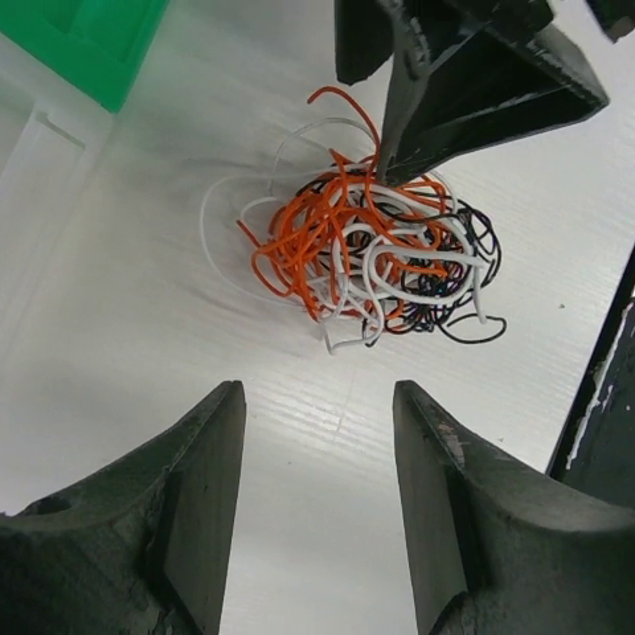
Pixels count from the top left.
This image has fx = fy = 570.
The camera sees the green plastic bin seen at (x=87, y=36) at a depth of 19.2 centimeters.
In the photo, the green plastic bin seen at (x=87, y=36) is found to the left of the gripper.
